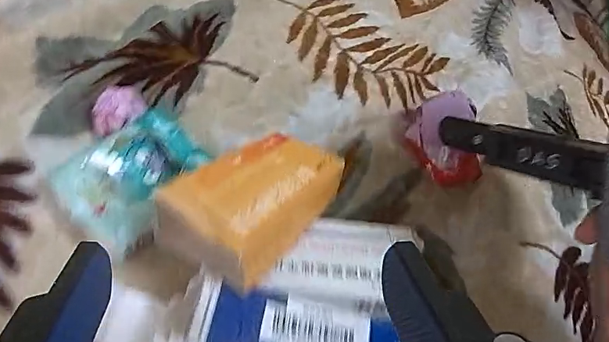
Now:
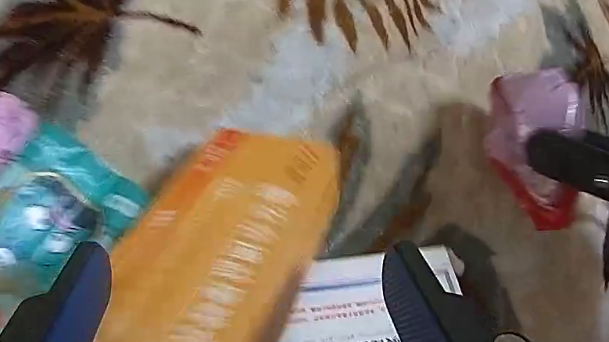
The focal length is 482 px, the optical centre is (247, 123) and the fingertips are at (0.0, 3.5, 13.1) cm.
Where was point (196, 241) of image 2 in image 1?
[251, 178]
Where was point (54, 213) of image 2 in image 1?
[153, 157]
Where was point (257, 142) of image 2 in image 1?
[293, 143]
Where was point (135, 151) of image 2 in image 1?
[206, 139]
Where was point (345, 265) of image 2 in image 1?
[338, 224]
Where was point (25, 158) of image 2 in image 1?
[139, 123]
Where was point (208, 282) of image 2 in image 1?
[256, 200]
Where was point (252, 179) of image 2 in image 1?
[283, 153]
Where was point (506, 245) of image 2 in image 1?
[465, 248]
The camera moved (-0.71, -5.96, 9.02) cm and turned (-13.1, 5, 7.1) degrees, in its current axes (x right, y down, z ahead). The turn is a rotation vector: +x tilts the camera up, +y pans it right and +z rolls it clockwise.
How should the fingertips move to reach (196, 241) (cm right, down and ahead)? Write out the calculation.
In image 1: (251, 178)
Lens distortion: small
With the camera's turn undone = (251, 178) rotated by (13.1, -5, -7.1) degrees = (209, 69)
Parallax in y = 69 - 241 = -172 px
Pixels from centre = 69 - 123 = -54 px
Depth = (focal length * move down - pixels from centre * move ahead) / parallax = (482 * (-5.96) - (-54) * 9.02) / (-172) = (-2872.72 - (-487.08)) / (-172) = -2385.64 / (-172) = 13.9 cm
Right of the camera = (x - centre x) * depth / focal length = (196 - 247) * 13.9 / 482 = -1.5 cm
Down from the camera = (y - centre y) * depth / focal length = (241 - 123) * 13.9 / 482 = 3.4 cm
Offset = (right, down, depth) - fingertips = (-1.5, 3.4, 13.9) - (0.0, 3.5, 13.1) = (-1.5, -0.1, 0.8) cm
Is that point where the fingertips would close? maybe
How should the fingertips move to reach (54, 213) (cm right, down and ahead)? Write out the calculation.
In image 1: (153, 157)
Lens distortion: large, but it mostly cancels out here
With the camera's turn undone = (153, 157) rotated by (13.1, -5, -7.1) degrees = (106, 60)
Parallax in y = 60 - 213 = -153 px
Pixels from centre = 60 - 123 = -63 px
Depth = (focal length * move down - pixels from centre * move ahead) / parallax = (482 * (-5.96) - (-63) * 9.02) / (-153) = (-2872.72 - (-568.26)) / (-153) = -2304.46 / (-153) = 15.1 cm
Right of the camera ~ -6.5 cm
Down from the camera ~ 3.0 cm
Offset = (right, down, depth) - fingertips = (-6.5, 3.0, 15.1) - (0.0, 3.5, 13.1) = (-6.5, -0.5, 2.0) cm
Is that point where the fingertips would close? no
